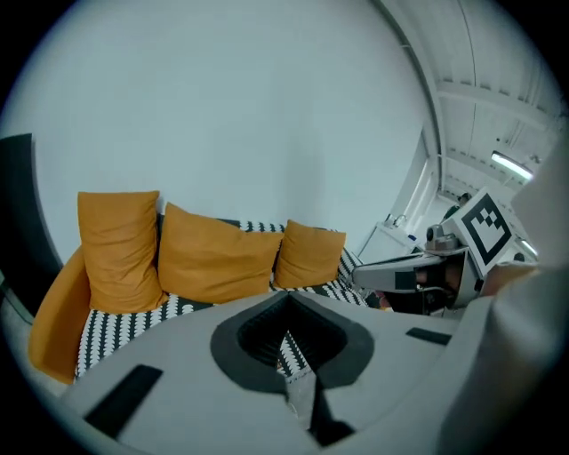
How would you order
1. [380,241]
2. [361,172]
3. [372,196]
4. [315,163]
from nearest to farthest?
[315,163] < [361,172] < [372,196] < [380,241]

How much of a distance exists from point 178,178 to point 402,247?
6.597 ft

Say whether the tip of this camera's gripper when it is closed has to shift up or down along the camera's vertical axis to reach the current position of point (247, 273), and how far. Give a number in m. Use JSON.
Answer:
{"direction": "down", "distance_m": 0.132}

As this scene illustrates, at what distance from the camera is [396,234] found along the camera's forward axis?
4.396 ft

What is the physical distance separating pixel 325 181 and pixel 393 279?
2.655 feet

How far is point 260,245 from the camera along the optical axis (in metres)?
0.534

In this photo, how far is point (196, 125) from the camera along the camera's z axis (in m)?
0.400

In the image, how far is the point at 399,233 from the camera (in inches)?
56.66

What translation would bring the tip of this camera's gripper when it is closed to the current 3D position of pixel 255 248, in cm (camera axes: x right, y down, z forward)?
(-12.8, 3.4, 41.1)

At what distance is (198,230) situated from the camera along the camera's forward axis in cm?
45.0

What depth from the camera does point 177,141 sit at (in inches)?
15.54

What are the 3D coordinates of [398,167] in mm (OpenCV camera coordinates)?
(1265, -663, 1183)

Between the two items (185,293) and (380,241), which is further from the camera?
(380,241)

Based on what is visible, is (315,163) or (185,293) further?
(315,163)

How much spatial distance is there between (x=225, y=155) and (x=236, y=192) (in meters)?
0.175

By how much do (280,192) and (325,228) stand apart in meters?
0.528

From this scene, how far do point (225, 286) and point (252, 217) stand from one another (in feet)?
1.253

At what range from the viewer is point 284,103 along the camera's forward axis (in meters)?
0.496

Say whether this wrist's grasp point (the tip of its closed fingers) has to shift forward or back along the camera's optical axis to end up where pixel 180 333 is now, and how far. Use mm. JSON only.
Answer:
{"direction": "back", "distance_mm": 68}

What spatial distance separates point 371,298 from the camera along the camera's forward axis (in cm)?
77.0

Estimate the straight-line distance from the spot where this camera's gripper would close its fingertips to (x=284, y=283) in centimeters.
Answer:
64.6

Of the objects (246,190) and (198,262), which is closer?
(198,262)

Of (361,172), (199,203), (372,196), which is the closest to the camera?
(199,203)

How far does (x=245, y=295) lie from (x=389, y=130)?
62.68 inches

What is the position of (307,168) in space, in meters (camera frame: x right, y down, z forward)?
(0.119, -0.329, 0.723)

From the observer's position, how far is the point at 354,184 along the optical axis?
96.4cm

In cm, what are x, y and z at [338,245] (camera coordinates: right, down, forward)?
(35.3, 13.2, 87.4)
